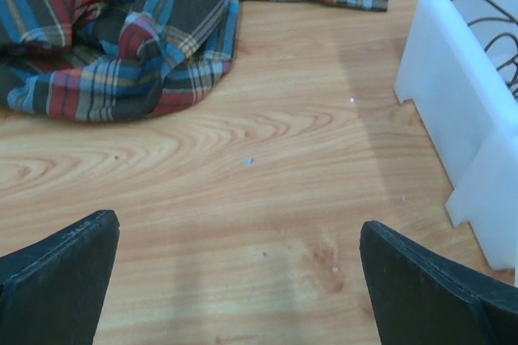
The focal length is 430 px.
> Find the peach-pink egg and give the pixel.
I can't see the peach-pink egg here.
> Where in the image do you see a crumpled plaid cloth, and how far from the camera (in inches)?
<63, 23>, 11.3 inches
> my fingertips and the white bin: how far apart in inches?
around 4.5 inches
